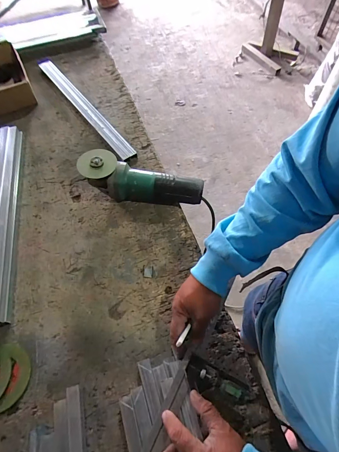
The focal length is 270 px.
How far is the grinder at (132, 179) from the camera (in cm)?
60.4
